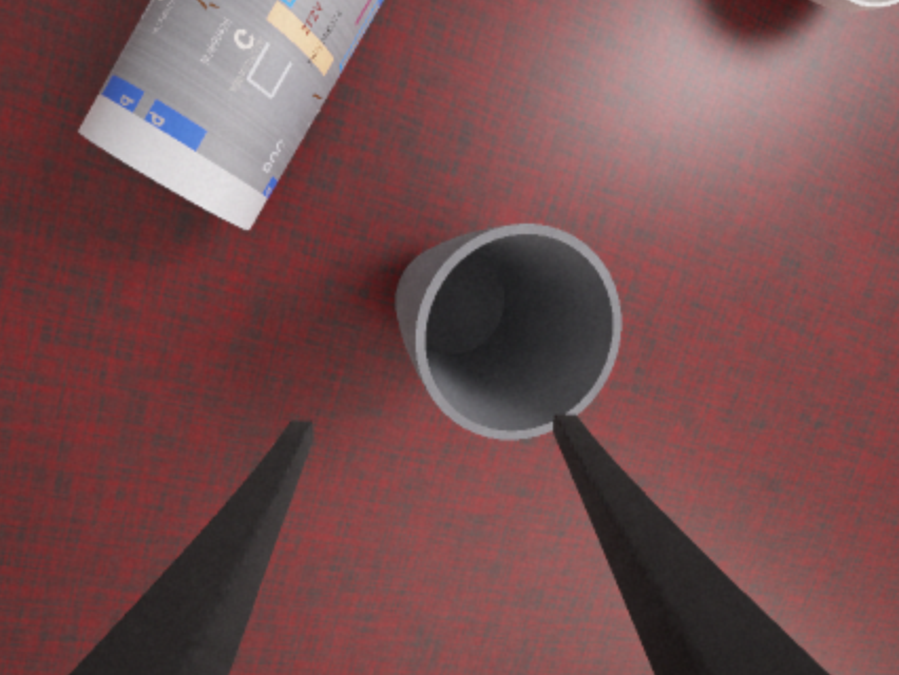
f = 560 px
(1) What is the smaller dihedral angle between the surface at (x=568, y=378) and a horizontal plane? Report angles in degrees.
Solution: 86°
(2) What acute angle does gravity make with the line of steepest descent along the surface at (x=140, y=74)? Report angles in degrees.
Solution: 56°
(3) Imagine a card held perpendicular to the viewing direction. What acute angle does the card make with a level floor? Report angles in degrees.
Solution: 19°
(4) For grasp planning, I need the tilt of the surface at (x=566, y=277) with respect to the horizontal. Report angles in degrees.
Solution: 85°
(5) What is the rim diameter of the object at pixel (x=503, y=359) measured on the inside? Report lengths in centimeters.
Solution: 7.0 cm
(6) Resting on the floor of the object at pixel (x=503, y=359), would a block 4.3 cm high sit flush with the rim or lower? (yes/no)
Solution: yes
